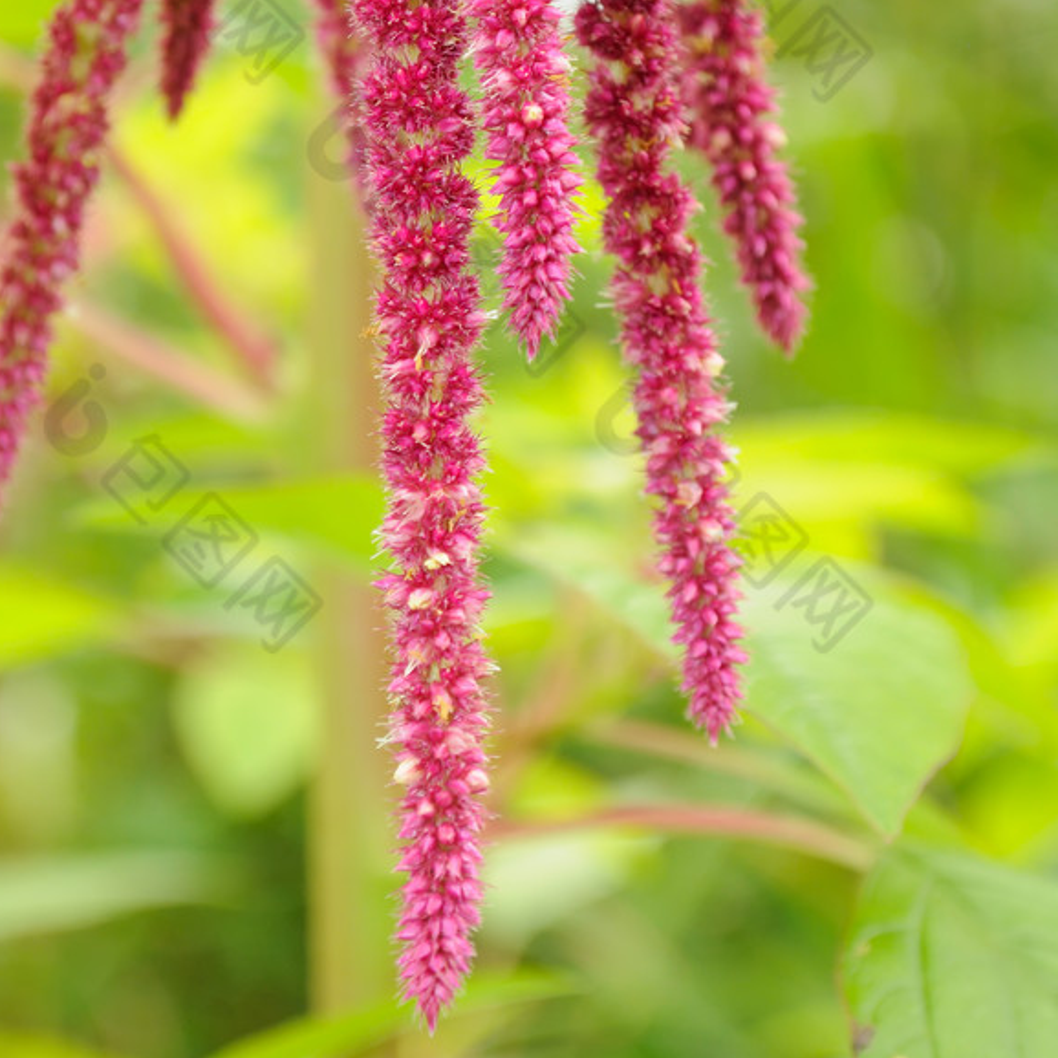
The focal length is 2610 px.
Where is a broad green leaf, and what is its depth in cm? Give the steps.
Location: (819, 665)
Edge pixels: (529, 537), (958, 740)
Apparent size = √((958 - 529)² + (740 - 537)²) = 475 px
Real size ≈ 8.5 cm
Distance = focal length × real size / apparent size = 2610 × 8.5 / 475 = 46.7 cm
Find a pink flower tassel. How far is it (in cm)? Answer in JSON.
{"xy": [403, 202], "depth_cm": 35.1}
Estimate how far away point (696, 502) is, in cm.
36.5
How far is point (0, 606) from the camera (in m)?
0.594
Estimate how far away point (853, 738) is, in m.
0.441
